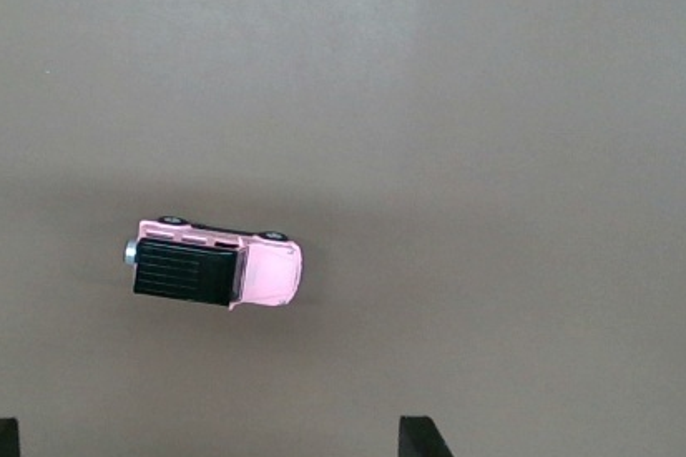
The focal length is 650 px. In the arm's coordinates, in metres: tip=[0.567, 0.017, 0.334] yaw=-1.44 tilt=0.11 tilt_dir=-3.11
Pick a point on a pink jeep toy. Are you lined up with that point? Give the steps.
Pink jeep toy: pixel (185, 261)
Spot straight below the gripper: (242, 180)
Gap right in the image ≈ -0.040 m
Gap up in the image ≈ -0.046 m
Image right, in the arm's axes = (cos(yaw), sin(yaw)) = (cos(-1.44), sin(-1.44)) = (0.130, -0.991)
Image up, in the arm's axes = (-sin(yaw), cos(yaw)) = (0.991, 0.130)
Move = gap right × image right + gap up × image up = -0.040 × (0.130, -0.991) + (-0.046) × (0.991, 0.130) = (-0.051, 0.034) m
Goal = tip + move = (0.567, 0.017) + (-0.051, 0.034) = (0.516, 0.051) m
Length of the move = √((-0.051)² + 0.034²) = 0.061 m
Lined up (within 0.02 m)? 0.061 ≥ 0.02, so no
